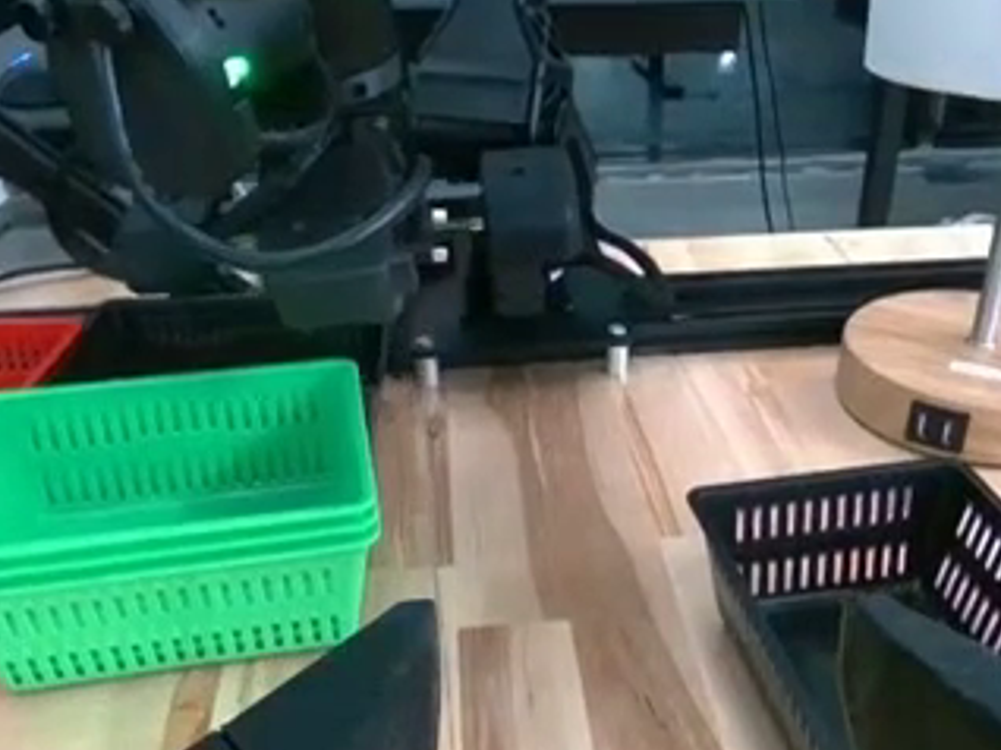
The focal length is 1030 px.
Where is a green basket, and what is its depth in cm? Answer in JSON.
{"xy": [162, 464], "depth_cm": 44.8}
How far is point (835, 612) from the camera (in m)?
0.393
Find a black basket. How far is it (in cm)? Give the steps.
Location: (152, 335)
Endpoints: (80, 339), (382, 342)
Span in pixels = √((382 − 80)² + (342 − 339)²) = 302 px
True span ≈ 14.9 cm
Distance from the camera = focal length × true span / span in pixels = 1030 × 14.9 / 302 = 50.8 cm
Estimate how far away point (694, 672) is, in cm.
37.3
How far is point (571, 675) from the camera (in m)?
0.372
